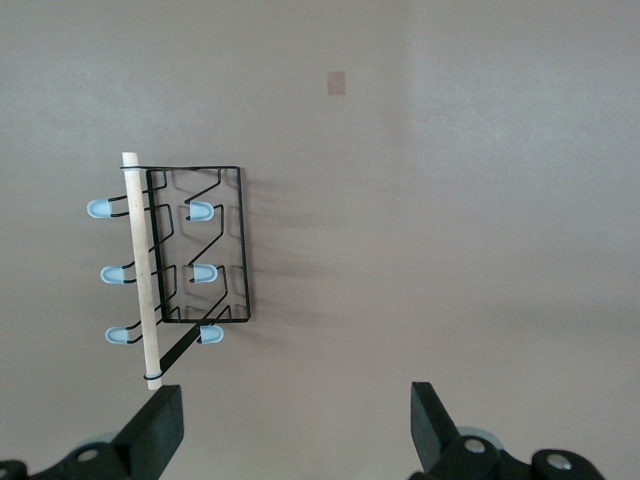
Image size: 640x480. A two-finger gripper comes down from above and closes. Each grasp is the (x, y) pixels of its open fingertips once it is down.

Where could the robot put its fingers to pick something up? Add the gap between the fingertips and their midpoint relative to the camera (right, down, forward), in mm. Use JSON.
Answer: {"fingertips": [[208, 253], [212, 283]], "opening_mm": 44, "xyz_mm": [-161, 35, 554]}

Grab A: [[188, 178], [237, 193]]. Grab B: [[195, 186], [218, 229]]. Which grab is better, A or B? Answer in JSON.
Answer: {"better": "B", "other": "misses"}

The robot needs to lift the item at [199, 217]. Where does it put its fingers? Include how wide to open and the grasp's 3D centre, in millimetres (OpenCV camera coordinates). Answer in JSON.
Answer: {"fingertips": [[206, 226], [209, 192]], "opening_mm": 44, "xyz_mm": [-148, -44, 498]}

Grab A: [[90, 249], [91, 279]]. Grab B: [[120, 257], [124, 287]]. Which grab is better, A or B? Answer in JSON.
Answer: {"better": "B", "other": "misses"}

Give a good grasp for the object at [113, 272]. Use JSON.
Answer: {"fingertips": [[118, 259], [124, 287]]}

